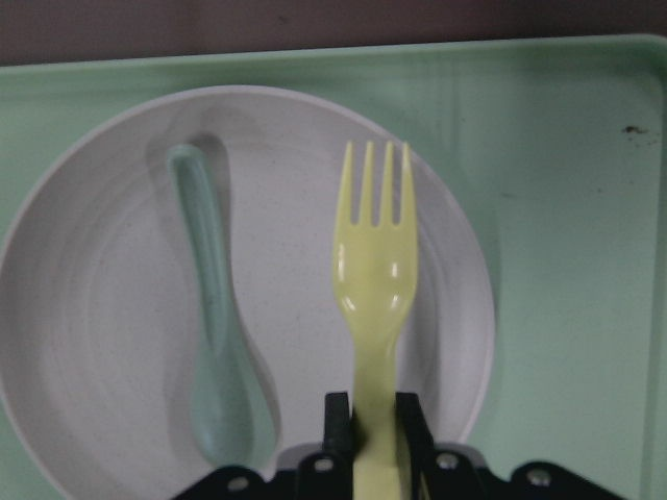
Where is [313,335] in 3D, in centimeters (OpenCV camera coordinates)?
(-1.0, 3.7, 21.4)

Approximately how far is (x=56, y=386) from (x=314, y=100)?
0.16 meters

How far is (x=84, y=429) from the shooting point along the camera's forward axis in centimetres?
21.4

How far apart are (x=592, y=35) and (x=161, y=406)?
0.25 m

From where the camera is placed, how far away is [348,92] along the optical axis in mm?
203

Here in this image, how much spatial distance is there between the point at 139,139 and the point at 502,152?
15.0 cm

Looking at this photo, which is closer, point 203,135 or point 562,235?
point 203,135

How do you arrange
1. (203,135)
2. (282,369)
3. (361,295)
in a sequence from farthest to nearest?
1. (282,369)
2. (203,135)
3. (361,295)

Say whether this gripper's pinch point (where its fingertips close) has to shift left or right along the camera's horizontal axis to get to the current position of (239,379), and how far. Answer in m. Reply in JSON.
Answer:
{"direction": "left", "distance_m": 0.055}

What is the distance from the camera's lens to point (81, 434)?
0.21m

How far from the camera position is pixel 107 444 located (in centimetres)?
21.7

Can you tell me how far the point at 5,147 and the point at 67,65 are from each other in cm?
4.3

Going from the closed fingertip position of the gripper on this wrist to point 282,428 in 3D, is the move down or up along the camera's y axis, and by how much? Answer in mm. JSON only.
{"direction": "down", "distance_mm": 23}

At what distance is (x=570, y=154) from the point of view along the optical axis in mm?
212

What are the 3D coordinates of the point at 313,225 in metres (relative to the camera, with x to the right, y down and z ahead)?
(-0.009, -0.011, 0.207)

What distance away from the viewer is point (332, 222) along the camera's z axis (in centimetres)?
20.7

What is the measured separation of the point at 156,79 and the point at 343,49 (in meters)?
0.08

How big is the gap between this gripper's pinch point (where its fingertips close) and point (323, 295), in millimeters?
66

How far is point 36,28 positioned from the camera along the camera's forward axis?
7.66 inches

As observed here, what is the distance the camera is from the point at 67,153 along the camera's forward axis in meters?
0.18

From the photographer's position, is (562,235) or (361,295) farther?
(562,235)

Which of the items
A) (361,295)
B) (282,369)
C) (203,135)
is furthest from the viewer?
(282,369)

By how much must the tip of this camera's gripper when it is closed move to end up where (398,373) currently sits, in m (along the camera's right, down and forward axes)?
(0.017, -0.003, 0.059)

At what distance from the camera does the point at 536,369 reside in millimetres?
224

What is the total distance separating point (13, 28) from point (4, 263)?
3.76 inches

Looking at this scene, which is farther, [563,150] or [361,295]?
[563,150]

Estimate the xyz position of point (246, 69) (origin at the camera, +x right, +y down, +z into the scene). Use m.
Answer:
(-0.036, -0.075, 0.199)
